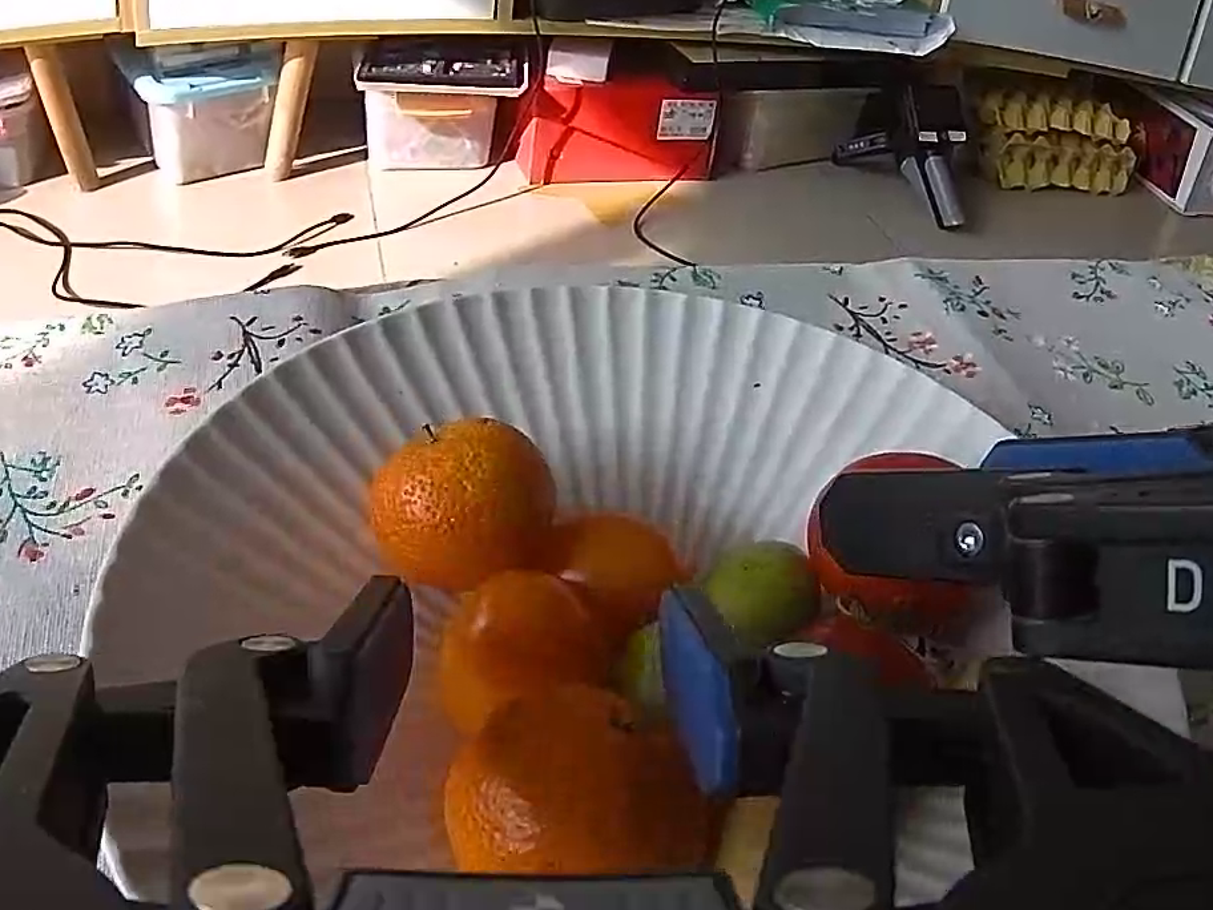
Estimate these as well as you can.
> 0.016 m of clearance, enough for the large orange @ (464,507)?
no
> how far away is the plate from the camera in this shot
I'd say 0.23 m.
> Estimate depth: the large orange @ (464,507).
0.18 m or so.
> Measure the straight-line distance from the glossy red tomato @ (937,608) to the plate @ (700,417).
Looks like 0.08 m.
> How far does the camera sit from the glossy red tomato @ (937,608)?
About 0.17 m.
